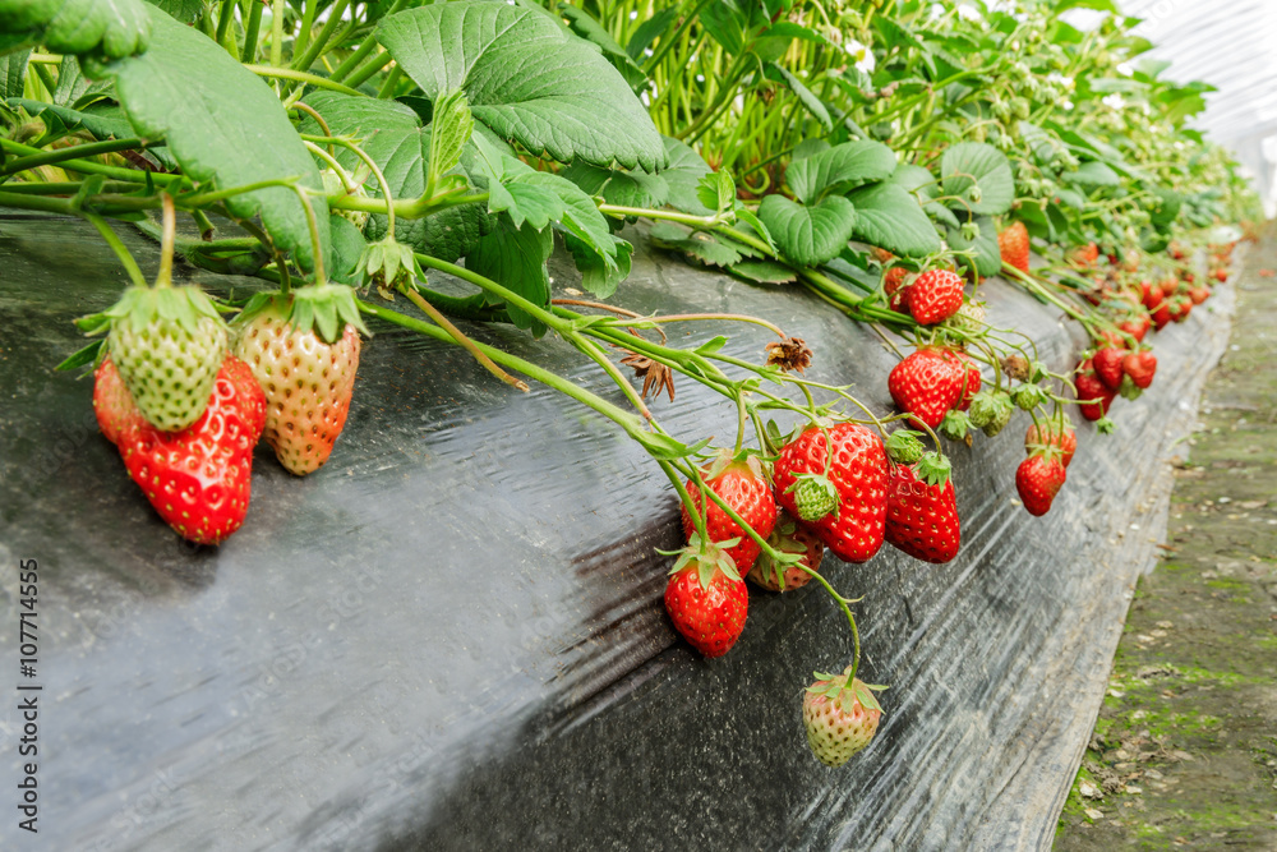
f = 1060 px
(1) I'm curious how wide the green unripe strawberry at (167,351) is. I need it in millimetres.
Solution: 31
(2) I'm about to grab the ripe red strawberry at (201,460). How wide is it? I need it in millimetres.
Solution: 41
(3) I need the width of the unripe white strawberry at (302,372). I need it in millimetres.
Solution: 26
